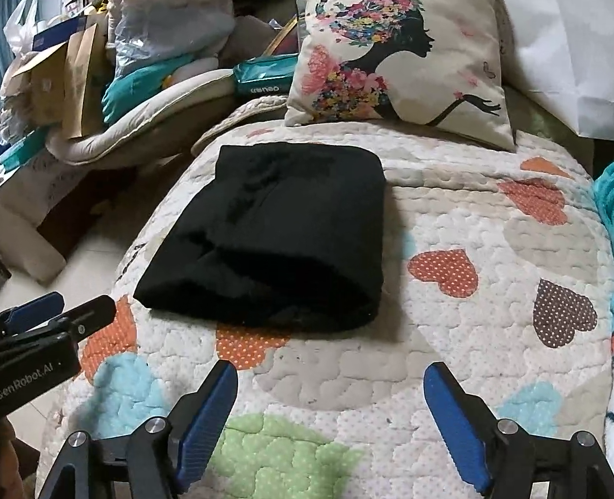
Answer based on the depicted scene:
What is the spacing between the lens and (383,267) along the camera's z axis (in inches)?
9.88

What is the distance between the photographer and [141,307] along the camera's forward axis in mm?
244

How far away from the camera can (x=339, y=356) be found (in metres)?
0.197

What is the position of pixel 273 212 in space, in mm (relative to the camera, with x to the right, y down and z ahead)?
(-26, -28, 226)

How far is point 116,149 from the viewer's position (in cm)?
57.0

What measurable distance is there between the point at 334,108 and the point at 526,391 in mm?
454

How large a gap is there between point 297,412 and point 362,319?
7.7 centimetres

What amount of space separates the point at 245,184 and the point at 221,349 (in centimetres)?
14.4

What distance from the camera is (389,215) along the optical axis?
297 millimetres

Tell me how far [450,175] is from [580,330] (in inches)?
8.59

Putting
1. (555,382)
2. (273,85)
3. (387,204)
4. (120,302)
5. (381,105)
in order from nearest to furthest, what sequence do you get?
1. (555,382)
2. (120,302)
3. (387,204)
4. (381,105)
5. (273,85)

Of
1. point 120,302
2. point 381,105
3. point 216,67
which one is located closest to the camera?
point 120,302

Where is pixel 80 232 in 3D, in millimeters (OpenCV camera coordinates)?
(-950, -104, 984)

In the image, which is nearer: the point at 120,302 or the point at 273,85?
the point at 120,302

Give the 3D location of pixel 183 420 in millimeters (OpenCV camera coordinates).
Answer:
(-39, 50, 74)

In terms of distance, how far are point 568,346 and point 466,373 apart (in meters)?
0.103

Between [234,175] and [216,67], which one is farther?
[216,67]

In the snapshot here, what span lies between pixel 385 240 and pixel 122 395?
0.267 m

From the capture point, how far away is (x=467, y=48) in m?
0.336

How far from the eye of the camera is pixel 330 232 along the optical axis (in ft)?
0.649

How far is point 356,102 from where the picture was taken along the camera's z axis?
41.9cm

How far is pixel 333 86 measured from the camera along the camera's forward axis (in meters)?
0.419

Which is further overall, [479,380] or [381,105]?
[381,105]
